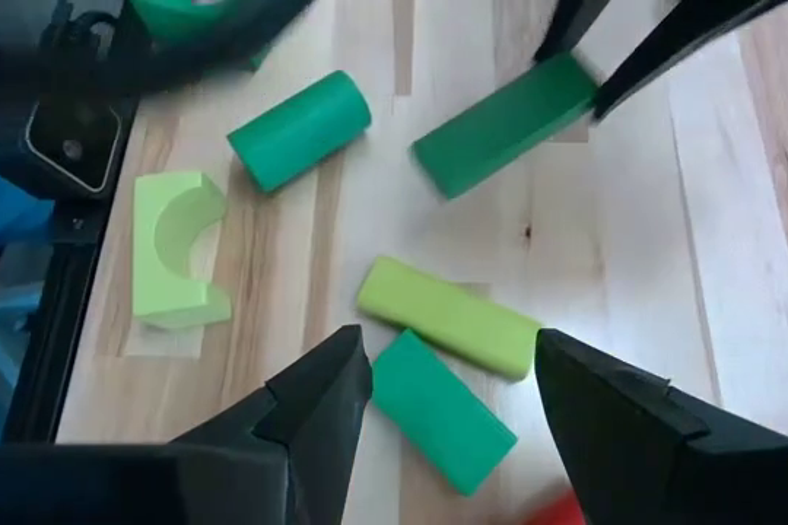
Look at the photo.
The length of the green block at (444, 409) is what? close to 6.0 centimetres
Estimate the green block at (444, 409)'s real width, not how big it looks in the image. About 3.0 centimetres, judging by the image.
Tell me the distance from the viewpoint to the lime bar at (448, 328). Around 19.1 centimetres.
